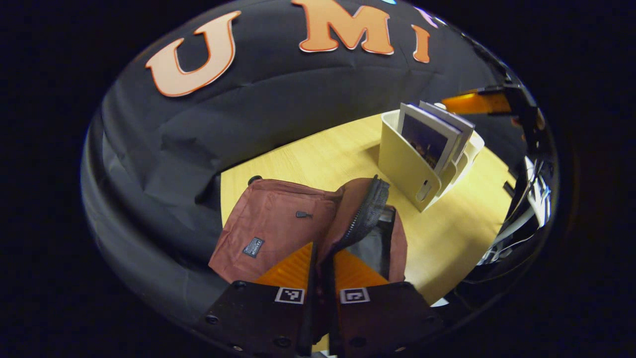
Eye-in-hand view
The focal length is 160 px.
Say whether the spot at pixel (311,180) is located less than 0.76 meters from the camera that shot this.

Yep

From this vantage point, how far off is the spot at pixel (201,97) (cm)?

~31.4 centimeters

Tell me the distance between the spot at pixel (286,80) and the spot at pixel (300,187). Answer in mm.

~371 millimeters

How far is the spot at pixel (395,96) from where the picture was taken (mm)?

~633 millimeters

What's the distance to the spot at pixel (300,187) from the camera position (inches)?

~14.6 inches

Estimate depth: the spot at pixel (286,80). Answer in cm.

~38.9 centimeters

